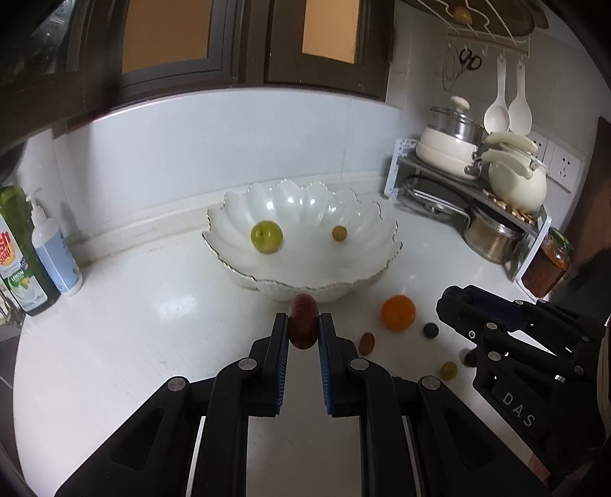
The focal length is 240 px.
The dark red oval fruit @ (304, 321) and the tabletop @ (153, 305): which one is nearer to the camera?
dark red oval fruit
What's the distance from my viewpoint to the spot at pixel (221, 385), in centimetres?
6.6
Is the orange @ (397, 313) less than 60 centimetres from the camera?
Yes.
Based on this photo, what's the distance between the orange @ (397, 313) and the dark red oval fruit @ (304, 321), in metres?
0.187
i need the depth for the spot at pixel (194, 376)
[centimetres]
20.8
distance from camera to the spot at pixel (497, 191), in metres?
0.367
